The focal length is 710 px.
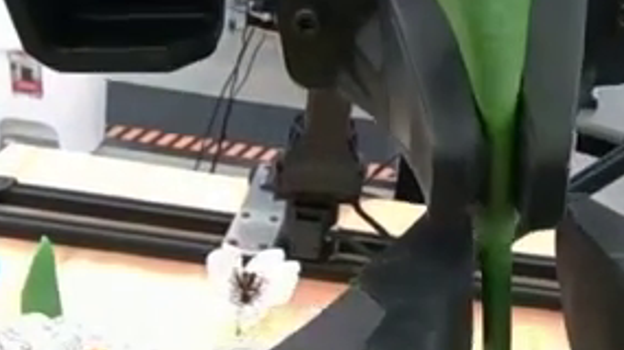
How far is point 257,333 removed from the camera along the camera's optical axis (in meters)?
0.688

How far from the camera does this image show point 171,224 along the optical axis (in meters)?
0.815

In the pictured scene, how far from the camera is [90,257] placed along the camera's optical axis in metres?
0.772

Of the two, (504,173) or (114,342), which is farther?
(114,342)

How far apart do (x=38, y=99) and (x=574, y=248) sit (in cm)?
258.3

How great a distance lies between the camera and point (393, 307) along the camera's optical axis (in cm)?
7.1

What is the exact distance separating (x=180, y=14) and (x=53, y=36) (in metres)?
0.027

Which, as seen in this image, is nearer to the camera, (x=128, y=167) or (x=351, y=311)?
(x=351, y=311)

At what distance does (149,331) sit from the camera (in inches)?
26.95

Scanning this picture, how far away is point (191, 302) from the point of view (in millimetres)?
721

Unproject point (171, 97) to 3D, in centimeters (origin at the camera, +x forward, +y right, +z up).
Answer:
(310.3, -56.3, 32.9)

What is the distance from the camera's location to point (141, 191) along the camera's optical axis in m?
0.876

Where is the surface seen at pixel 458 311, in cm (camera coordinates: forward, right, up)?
(7.6, 1.6, -1.5)

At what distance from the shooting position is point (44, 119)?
8.319ft

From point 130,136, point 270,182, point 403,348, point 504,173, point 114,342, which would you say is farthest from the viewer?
point 130,136

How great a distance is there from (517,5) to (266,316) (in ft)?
2.142

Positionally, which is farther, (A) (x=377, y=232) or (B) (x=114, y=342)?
(A) (x=377, y=232)

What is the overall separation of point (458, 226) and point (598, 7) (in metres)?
0.061

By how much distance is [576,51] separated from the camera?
0.083 meters

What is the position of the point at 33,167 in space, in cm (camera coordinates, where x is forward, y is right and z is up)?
(90.4, -31.6, 1.2)

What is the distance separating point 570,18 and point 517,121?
0.017m

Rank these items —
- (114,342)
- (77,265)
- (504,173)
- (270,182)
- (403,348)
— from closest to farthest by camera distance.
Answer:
(403,348) < (504,173) < (114,342) < (77,265) < (270,182)

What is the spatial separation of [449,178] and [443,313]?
0.020 m
